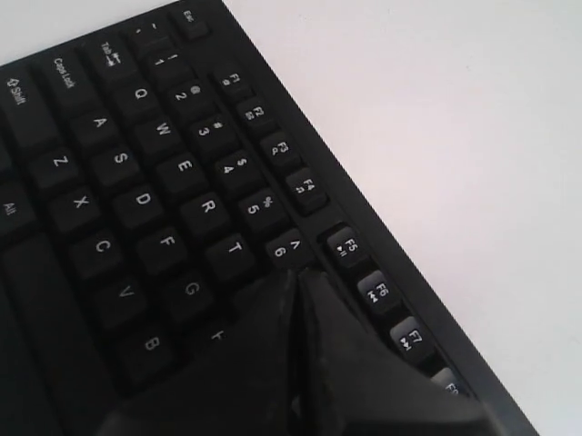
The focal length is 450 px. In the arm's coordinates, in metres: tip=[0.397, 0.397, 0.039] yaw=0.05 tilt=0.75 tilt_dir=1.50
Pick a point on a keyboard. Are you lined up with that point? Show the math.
Keyboard: at (168, 177)
Going straight down, the gripper lands at: (281, 336)
Offset right in the image ≈ -0.043 m
Offset up in the image ≈ 0.057 m
Image right, in the arm's axes = (cos(yaw), sin(yaw)) = (cos(0.05), sin(0.05)) = (0.999, 0.050)
Image up, in the arm's axes = (-sin(yaw), cos(yaw)) = (-0.050, 0.999)
Move = offset right · image right + offset up · image up = -0.043 · (0.999, 0.050) + 0.057 · (-0.050, 0.999) = (-0.046, 0.055) m
Target = tip + move = (0.397, 0.397) + (-0.046, 0.055) = (0.351, 0.452) m
Distance to move = √((-0.046)² + 0.055²) = 0.072 m
Lined up (within 0.02 m)? 0.072 ≥ 0.02, so no
